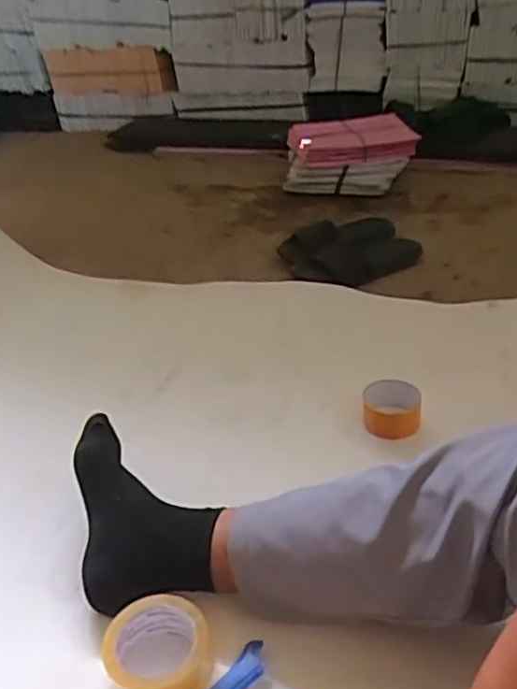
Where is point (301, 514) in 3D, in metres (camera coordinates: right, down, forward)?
(0.042, 0.166, 0.630)

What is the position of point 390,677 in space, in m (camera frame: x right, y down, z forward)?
(0.131, 0.330, 0.636)

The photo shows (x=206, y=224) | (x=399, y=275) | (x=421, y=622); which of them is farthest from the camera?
(x=206, y=224)

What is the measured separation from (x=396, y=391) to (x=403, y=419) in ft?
0.19

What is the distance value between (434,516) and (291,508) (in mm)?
143

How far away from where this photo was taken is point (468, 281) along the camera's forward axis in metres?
1.29

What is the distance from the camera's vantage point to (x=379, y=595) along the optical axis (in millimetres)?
600

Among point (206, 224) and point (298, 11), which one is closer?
point (206, 224)

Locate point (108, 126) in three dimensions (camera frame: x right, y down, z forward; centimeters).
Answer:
(-49.0, -71.4, 215.5)

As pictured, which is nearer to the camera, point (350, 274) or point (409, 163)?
point (350, 274)

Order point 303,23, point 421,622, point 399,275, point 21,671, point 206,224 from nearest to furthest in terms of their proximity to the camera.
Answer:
point 421,622, point 21,671, point 399,275, point 206,224, point 303,23

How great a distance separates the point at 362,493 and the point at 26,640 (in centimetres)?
39.6

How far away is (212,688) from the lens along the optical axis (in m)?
0.62

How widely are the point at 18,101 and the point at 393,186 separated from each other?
1407mm

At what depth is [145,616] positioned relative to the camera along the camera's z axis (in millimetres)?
654

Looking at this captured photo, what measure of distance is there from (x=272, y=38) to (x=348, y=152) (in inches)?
27.75

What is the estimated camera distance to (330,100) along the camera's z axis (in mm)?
2051

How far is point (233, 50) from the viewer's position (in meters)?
1.91

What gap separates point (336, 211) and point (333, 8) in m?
0.69

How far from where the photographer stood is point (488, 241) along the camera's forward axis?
4.218ft

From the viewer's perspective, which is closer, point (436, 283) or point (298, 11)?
point (436, 283)

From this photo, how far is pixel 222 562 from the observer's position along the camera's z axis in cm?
67.5

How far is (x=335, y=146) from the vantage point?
1.57 meters
